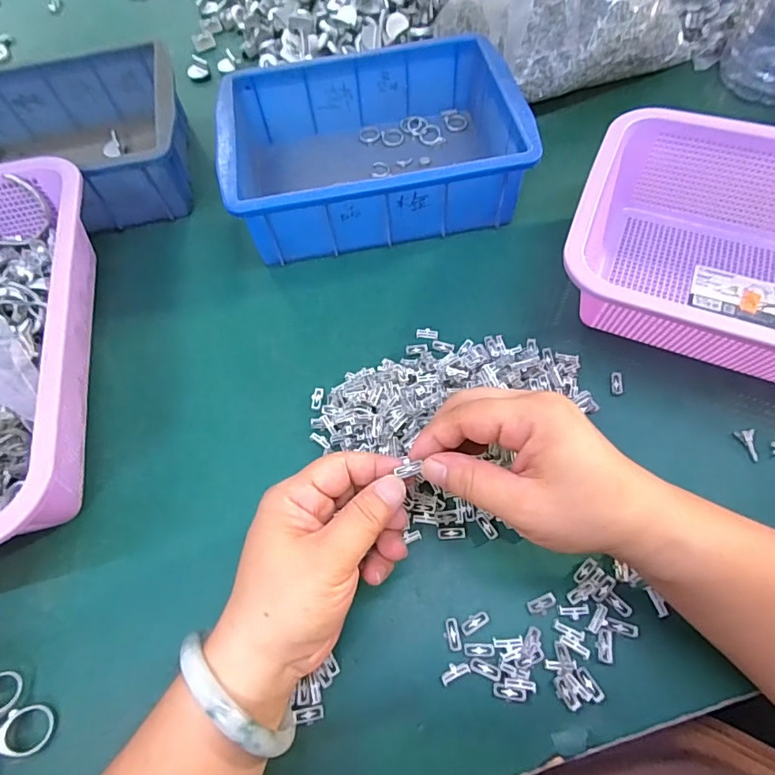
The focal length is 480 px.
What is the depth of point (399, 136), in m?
0.387
